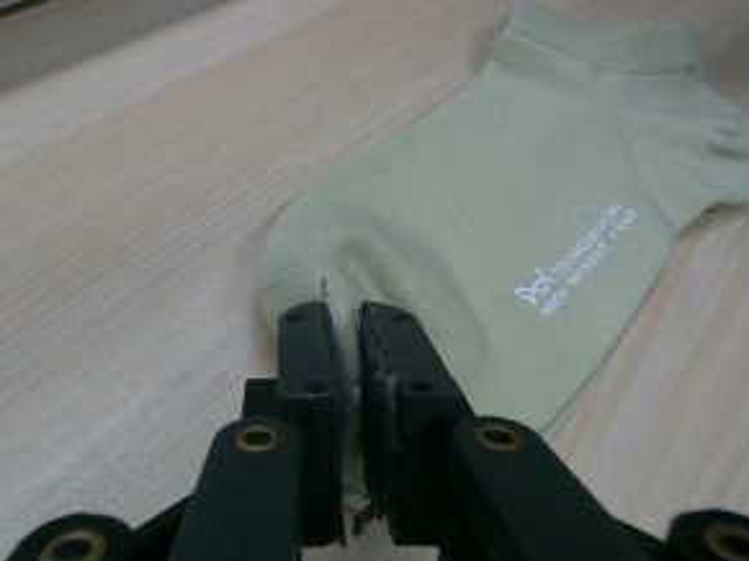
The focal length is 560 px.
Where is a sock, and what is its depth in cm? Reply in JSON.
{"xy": [498, 225], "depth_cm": 14.8}
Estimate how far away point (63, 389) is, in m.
0.114
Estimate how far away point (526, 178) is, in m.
0.162
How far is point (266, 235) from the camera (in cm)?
14.1
